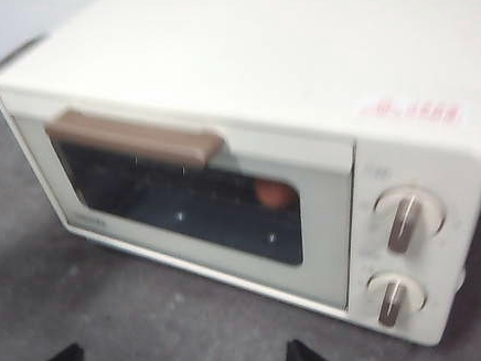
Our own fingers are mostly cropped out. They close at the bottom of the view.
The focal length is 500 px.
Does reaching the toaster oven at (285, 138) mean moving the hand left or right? Right
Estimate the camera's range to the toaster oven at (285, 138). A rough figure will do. 0.29 meters
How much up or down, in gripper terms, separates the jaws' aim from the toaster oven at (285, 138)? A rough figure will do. Up 0.02 meters
